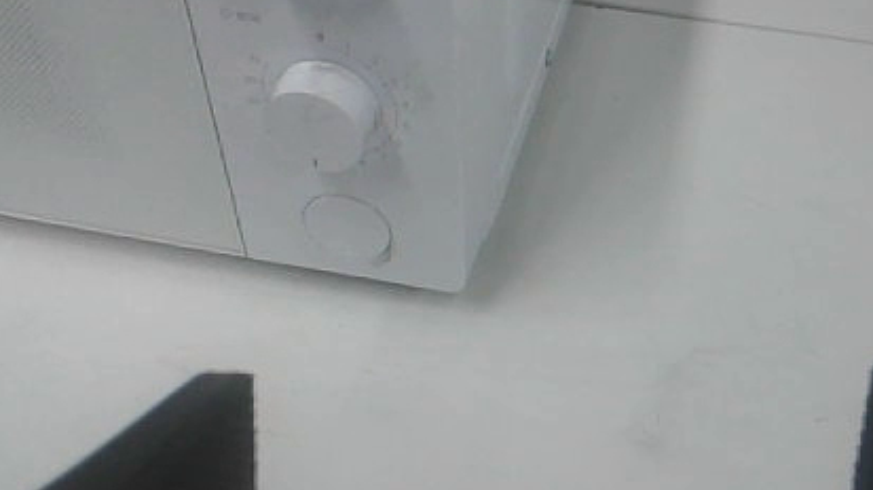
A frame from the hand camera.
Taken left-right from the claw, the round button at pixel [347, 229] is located 8 cm left.
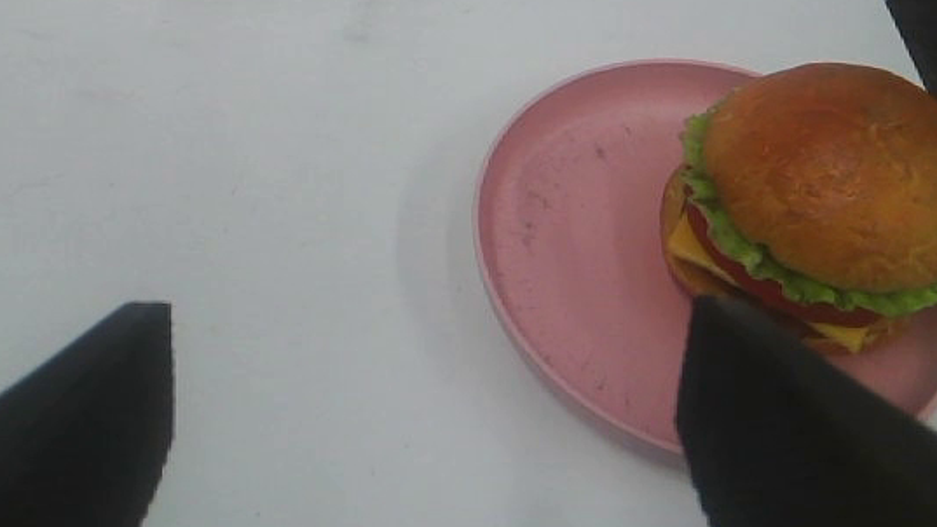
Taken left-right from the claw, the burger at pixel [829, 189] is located 14 cm right.
